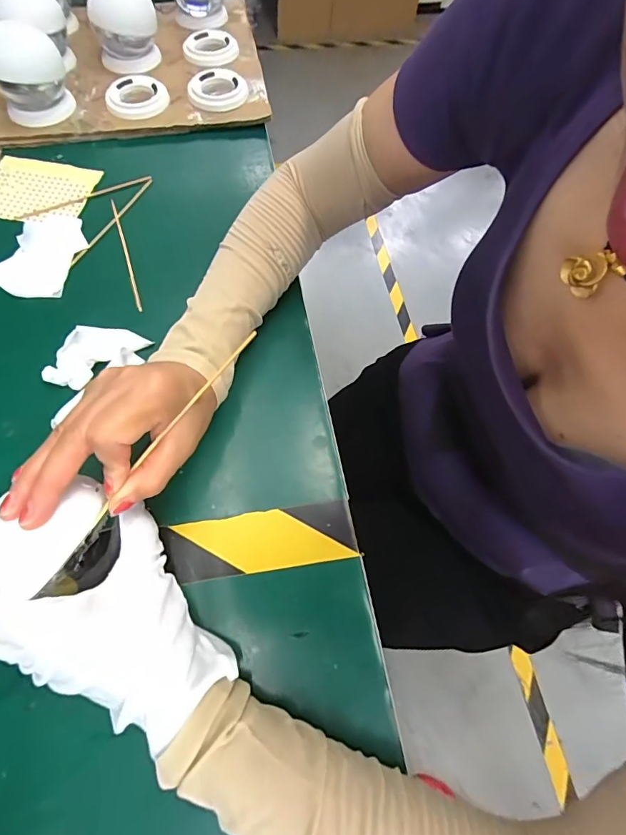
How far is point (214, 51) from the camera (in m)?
0.556
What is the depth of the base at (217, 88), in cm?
52.4
